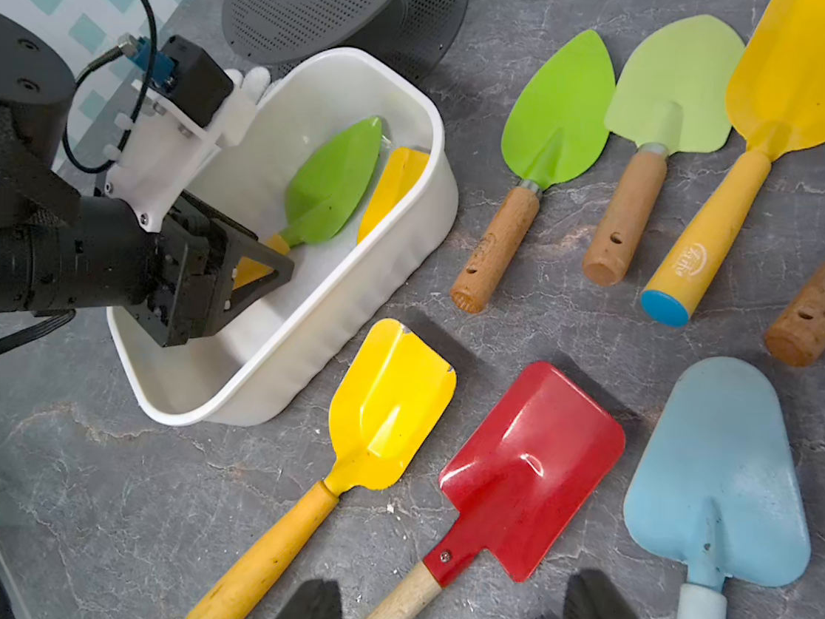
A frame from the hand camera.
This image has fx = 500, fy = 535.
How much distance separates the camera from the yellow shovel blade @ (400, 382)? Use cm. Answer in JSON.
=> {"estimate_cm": 30.3}
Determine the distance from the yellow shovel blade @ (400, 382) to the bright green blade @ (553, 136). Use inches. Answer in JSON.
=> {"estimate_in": 7.2}
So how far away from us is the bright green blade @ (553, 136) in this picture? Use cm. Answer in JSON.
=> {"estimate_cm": 33.2}
